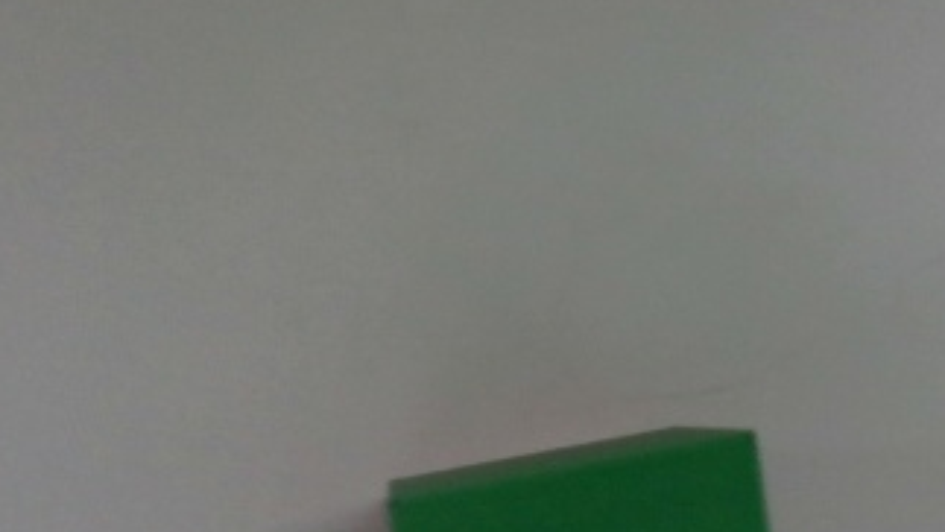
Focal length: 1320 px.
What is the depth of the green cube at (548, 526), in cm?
22.4
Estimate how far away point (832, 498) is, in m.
0.27
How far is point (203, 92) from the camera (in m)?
0.26
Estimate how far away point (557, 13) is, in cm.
26.5
